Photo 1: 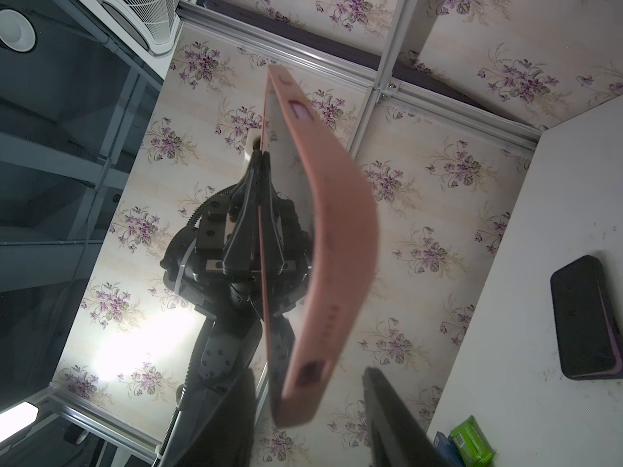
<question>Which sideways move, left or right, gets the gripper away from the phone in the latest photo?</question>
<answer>left</answer>
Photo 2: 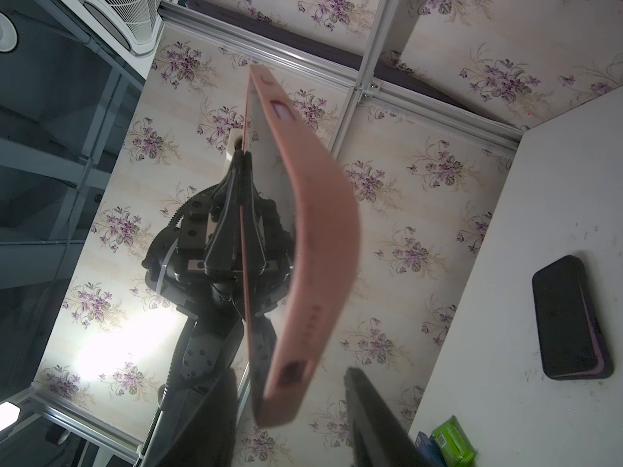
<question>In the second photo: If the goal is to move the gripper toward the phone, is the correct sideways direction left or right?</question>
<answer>right</answer>
